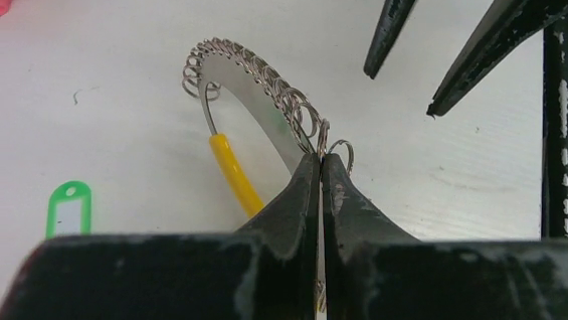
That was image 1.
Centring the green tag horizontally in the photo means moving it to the right.
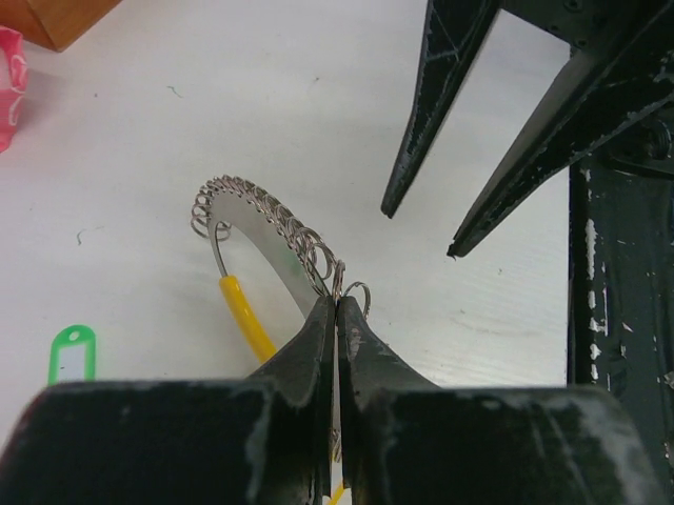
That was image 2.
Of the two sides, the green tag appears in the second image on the left.
